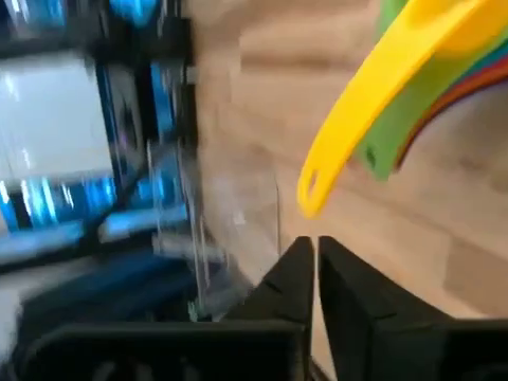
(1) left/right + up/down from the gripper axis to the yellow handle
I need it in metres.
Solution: right 0.03 m, then up 0.06 m
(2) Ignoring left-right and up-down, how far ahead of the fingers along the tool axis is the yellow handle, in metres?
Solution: 0.02 m
